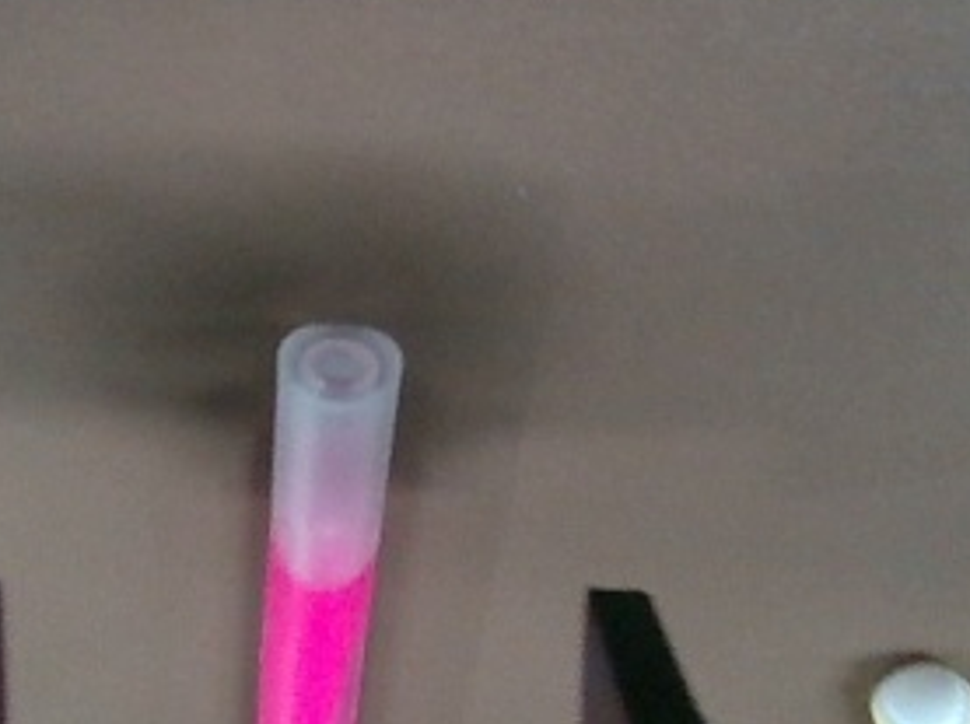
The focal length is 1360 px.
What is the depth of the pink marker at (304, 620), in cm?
20.5
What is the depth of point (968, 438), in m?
0.184
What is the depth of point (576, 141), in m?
0.156
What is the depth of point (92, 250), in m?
0.166
